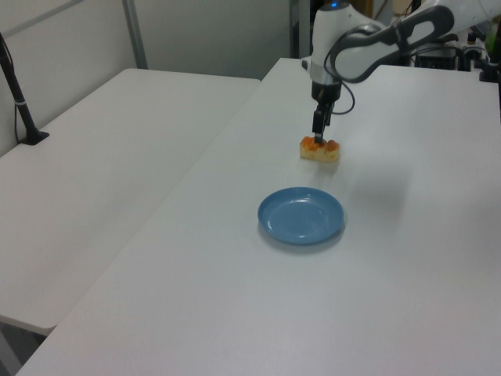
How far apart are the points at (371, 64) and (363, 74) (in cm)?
2.9
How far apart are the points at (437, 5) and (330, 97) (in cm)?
34.5
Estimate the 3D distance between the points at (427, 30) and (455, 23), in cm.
5.2
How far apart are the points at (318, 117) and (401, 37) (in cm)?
30.6
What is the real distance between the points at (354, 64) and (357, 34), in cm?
6.9
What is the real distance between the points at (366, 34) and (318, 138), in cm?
31.0
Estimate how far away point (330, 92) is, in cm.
118.1
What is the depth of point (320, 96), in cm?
119.3
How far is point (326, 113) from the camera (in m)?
1.229
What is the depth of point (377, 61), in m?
0.990
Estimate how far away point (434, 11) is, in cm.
90.7
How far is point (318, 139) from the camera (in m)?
1.253
